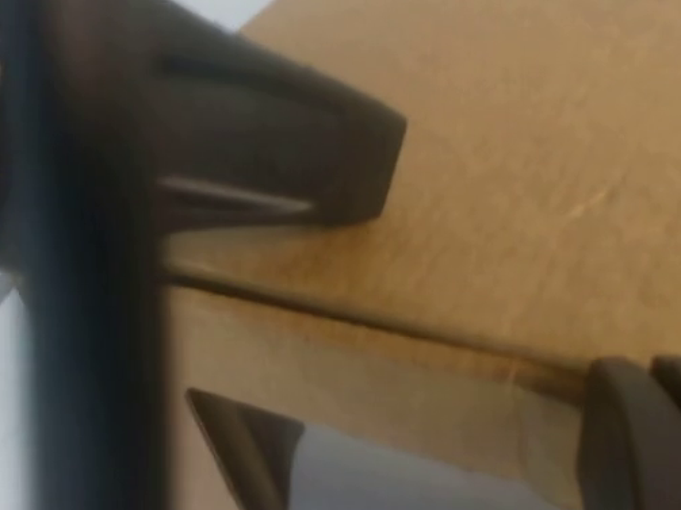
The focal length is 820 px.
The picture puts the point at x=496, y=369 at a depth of 126 mm.
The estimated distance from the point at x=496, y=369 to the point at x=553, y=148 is 56 mm.
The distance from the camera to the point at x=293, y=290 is 147 mm.
